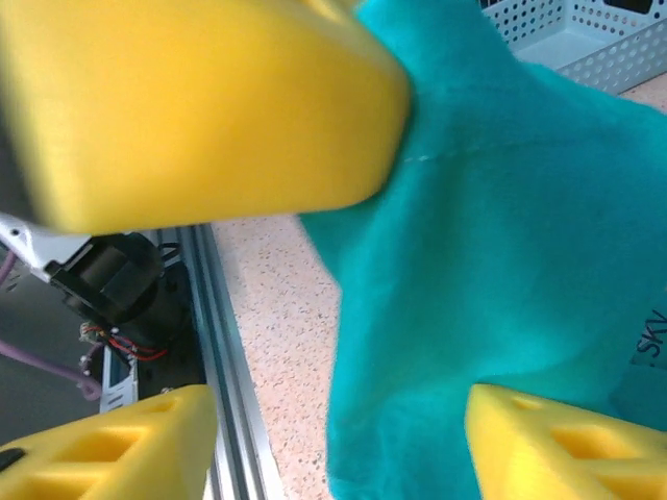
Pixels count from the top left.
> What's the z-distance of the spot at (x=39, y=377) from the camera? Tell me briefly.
It's roughly 49 centimetres from the lens.
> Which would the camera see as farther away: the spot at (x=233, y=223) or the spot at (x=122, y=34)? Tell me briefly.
Probably the spot at (x=233, y=223).
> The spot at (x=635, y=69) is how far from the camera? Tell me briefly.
Close to 48 centimetres.
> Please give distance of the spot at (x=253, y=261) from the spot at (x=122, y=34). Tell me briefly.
48 centimetres or so.
